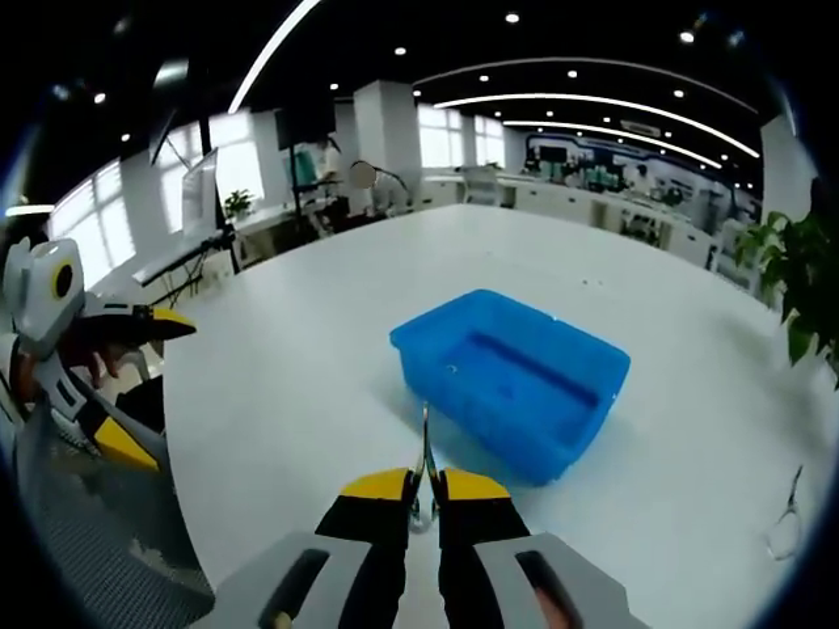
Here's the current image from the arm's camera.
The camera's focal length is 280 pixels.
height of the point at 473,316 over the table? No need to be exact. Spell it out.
three centimetres
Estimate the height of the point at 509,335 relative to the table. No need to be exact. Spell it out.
two centimetres
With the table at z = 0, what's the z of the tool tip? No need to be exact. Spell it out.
five centimetres
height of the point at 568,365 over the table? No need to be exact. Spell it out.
two centimetres
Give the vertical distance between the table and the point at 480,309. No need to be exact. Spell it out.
four centimetres
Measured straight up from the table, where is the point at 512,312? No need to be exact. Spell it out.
four centimetres
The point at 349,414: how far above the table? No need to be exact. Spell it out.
zero centimetres
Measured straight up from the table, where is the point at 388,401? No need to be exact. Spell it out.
zero centimetres
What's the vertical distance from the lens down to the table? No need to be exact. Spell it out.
eighteen centimetres
